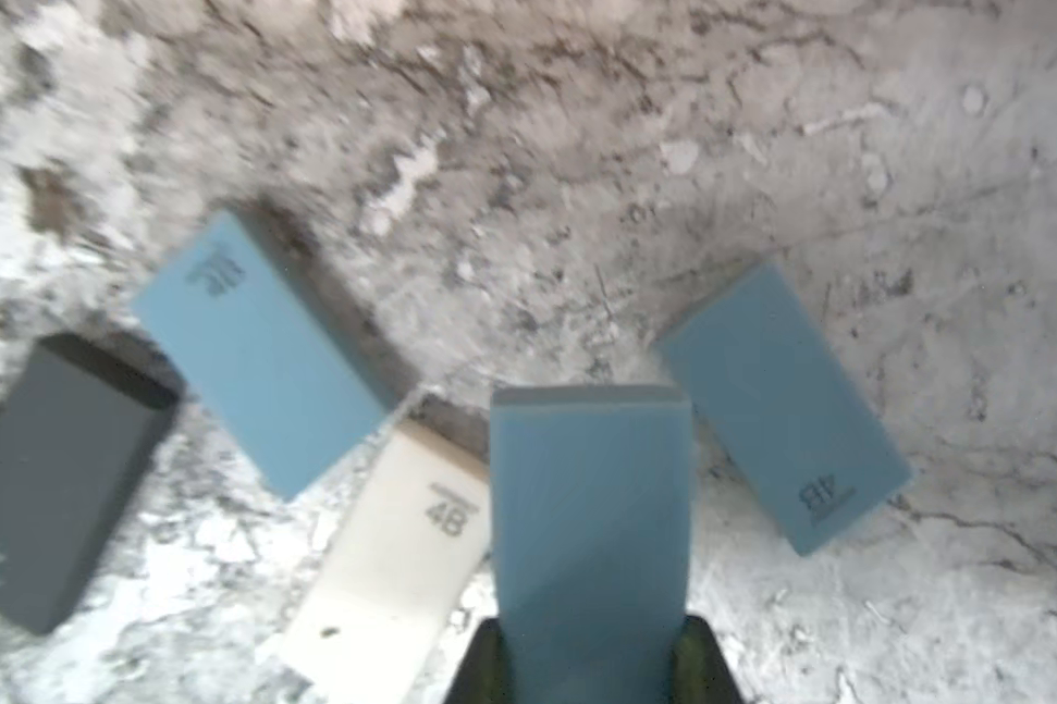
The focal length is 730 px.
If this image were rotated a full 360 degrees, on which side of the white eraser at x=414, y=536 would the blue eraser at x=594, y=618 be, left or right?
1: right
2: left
1
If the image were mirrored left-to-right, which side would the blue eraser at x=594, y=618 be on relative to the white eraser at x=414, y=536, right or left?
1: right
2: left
2
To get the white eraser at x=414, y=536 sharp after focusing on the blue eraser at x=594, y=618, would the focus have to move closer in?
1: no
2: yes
1
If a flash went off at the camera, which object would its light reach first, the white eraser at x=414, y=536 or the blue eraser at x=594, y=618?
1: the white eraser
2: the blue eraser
2
